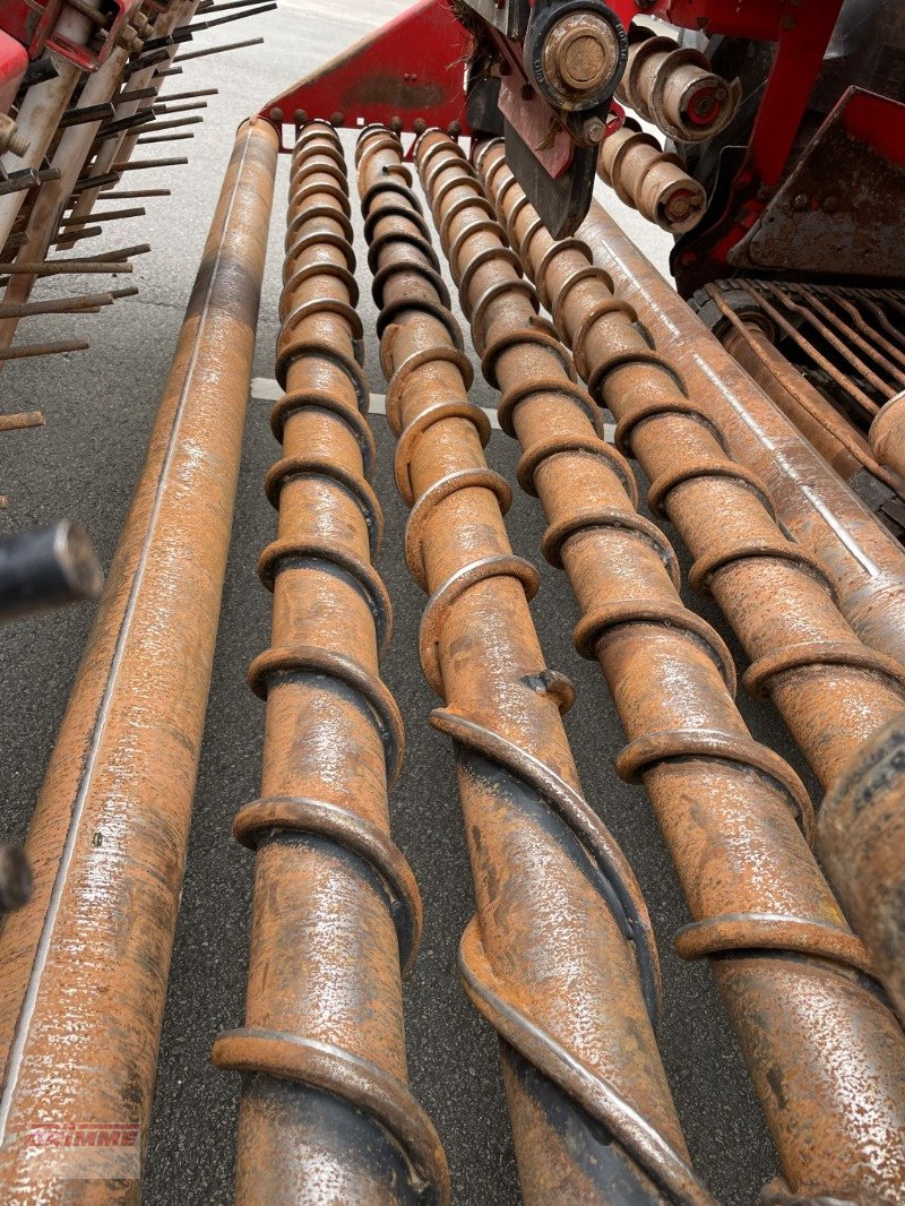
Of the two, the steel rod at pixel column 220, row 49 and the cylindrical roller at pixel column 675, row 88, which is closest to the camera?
The cylindrical roller.

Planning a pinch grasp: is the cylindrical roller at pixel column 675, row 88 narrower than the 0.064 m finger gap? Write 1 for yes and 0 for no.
0

